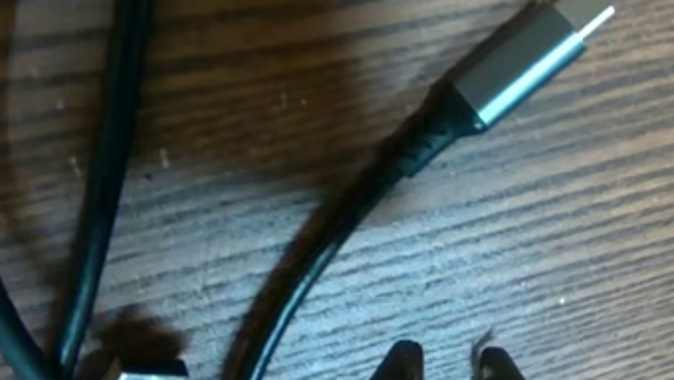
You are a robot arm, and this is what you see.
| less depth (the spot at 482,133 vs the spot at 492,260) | spot at 482,133 |
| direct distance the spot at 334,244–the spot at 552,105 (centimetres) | 4.5 |
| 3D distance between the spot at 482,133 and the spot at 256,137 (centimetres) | 3.6 |
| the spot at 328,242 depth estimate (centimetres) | 11.3 |
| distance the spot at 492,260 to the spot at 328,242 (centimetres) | 3.2 |
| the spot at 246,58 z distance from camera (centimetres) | 10.2 |
